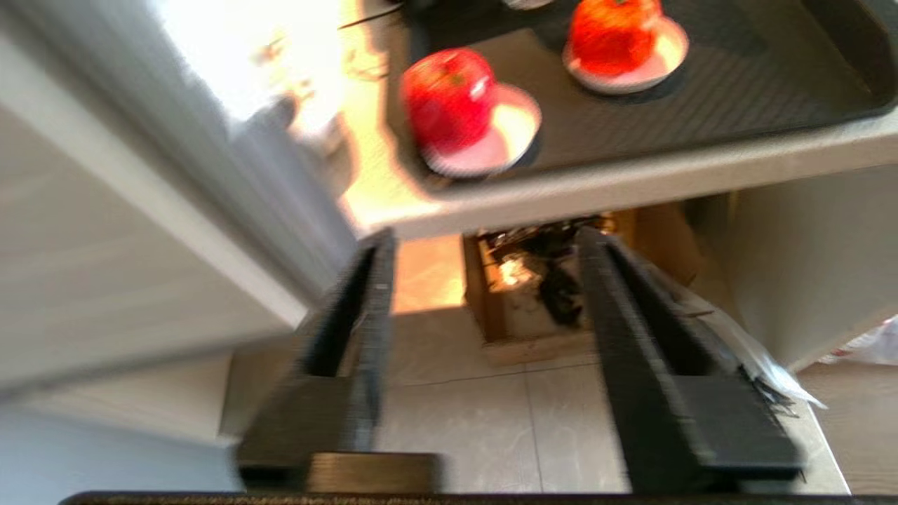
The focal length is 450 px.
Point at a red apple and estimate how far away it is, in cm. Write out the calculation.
Position in the image: (450, 79)
Endpoints: (408, 113), (494, 86)
Size in the image = sqrt((494 - 408)**2 + (113 - 86)**2) = 90 px
Physical size ~ 7.8 cm
Depth = focal length * physical size / size in the image = 450 * 7.8 / 90 = 39.0 cm
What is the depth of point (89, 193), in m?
0.218
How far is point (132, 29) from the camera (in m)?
0.187
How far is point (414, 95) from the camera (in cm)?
38.8
